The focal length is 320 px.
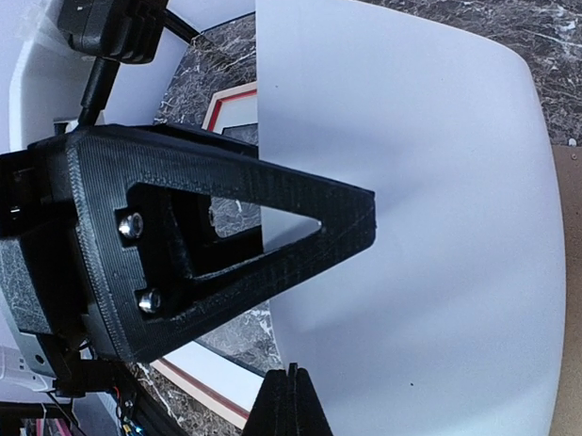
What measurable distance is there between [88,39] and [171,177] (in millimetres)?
53

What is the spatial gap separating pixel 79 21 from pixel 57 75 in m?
0.025

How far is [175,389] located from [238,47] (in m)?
0.577

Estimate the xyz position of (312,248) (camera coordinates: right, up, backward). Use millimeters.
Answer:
(6, -8, -87)

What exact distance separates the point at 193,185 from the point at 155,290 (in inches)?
1.18

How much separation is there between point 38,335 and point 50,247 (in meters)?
0.024

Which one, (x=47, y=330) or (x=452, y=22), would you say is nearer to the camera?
(x=47, y=330)

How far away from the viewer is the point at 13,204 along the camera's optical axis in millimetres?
58

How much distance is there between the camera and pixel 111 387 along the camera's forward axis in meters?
0.466

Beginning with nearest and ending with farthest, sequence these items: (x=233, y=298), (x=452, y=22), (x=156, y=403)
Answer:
(x=233, y=298), (x=452, y=22), (x=156, y=403)

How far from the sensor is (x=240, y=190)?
0.078 metres

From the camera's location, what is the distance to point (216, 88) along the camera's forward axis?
20.82 inches

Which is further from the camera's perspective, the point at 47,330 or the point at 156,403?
the point at 156,403

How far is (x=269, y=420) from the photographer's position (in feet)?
0.209

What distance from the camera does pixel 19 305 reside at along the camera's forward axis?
0.060 m

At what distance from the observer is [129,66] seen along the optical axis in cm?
61.4

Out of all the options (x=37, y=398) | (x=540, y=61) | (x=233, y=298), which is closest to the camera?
(x=233, y=298)

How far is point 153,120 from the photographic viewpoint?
0.652 metres

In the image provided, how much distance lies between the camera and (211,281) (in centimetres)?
8.8

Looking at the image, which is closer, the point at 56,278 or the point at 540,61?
the point at 56,278

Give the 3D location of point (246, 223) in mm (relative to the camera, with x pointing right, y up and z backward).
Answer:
(-55, -7, -397)

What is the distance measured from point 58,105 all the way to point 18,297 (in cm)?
6.8

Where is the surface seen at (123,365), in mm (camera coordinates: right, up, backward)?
(-296, -263, -479)
